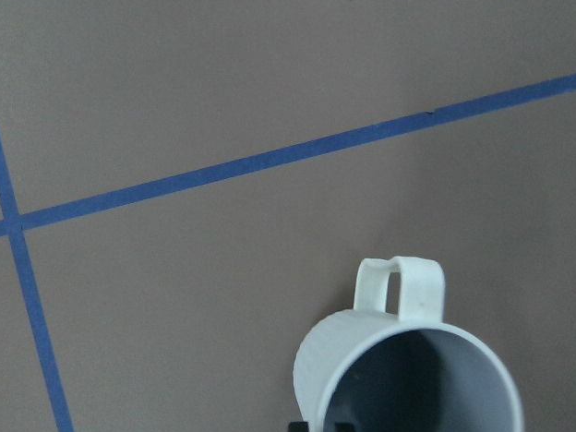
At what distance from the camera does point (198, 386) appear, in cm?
around 26.9 cm
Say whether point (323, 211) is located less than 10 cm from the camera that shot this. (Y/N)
N
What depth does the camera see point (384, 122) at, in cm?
around 26.3 cm
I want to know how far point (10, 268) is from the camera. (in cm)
around 27.1 cm
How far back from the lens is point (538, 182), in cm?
around 26.1 cm
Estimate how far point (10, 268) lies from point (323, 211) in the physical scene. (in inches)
around 7.9 in
